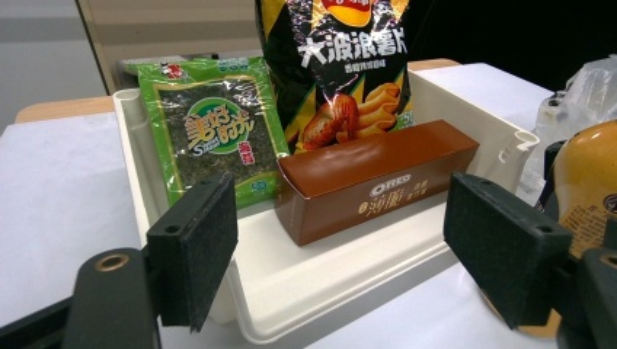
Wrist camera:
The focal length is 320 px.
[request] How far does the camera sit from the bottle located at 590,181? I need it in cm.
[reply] 16 centimetres.
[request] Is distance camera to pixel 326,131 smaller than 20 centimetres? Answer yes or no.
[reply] No.
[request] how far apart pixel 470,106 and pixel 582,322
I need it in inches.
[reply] 11 inches.
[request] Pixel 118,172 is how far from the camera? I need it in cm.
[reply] 29 centimetres.
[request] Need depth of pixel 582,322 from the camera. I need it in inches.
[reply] 2 inches.
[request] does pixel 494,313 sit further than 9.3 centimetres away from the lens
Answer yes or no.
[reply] Yes.
